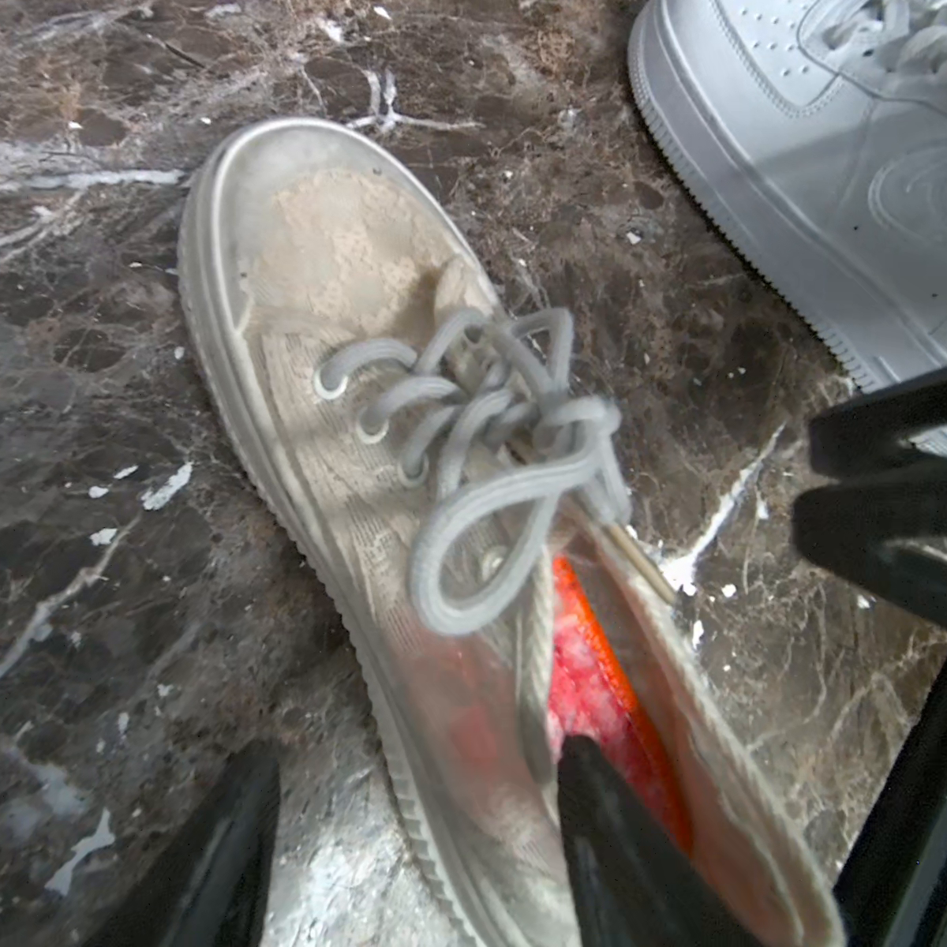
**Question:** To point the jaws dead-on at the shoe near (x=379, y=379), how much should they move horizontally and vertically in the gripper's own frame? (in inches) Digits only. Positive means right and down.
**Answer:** (-0.3, -1.7)

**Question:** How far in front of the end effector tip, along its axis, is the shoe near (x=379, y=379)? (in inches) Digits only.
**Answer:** 2.6

